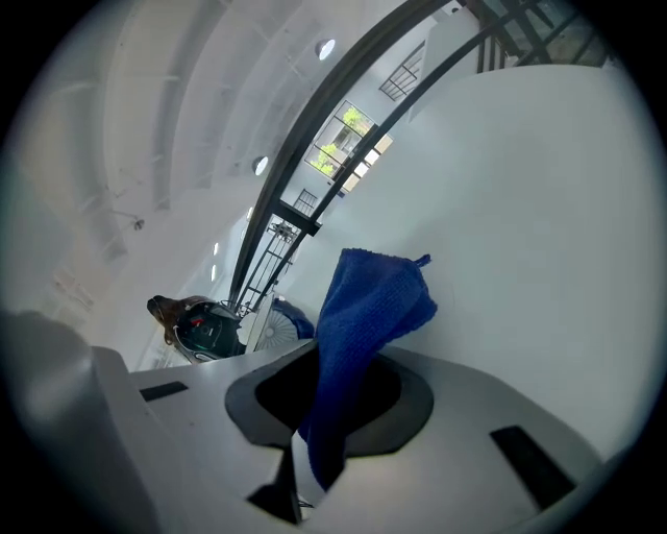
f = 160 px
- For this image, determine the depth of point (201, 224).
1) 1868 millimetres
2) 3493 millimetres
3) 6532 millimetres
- 2
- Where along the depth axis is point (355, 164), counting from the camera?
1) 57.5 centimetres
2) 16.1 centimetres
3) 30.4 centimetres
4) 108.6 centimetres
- 1
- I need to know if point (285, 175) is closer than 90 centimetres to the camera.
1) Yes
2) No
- 1
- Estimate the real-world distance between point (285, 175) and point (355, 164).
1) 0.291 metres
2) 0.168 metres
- 1
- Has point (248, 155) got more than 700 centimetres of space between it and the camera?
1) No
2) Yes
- 1
